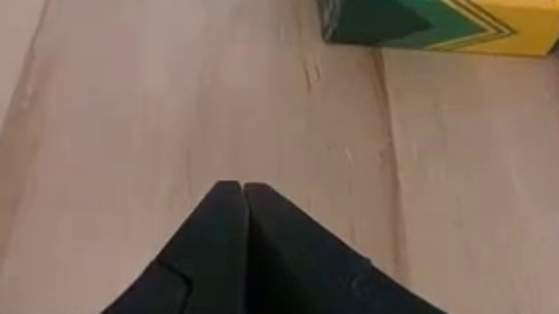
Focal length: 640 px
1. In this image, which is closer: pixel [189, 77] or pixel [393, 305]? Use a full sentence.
Comparing how far pixel [189, 77] and pixel [393, 305] are from the camera, the nearer is pixel [393, 305].
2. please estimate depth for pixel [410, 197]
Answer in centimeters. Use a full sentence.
Along the camera's viewing axis, pixel [410, 197] is 22.9 cm out.
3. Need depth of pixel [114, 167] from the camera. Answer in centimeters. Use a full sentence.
The range from the camera to pixel [114, 167] is 21.0 cm.
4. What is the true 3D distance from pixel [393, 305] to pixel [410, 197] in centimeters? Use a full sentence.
Going straight from pixel [393, 305] to pixel [410, 197] covers 16.5 cm.
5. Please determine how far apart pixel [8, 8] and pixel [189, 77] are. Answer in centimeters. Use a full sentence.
The distance from pixel [8, 8] to pixel [189, 77] is 7.9 cm.
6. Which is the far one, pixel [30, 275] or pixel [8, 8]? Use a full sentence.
Between pixel [30, 275] and pixel [8, 8], the greater distance from the camera belongs to pixel [8, 8].
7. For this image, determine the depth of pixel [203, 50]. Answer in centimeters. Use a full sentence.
Seen from the camera, pixel [203, 50] lies at a depth of 24.7 cm.
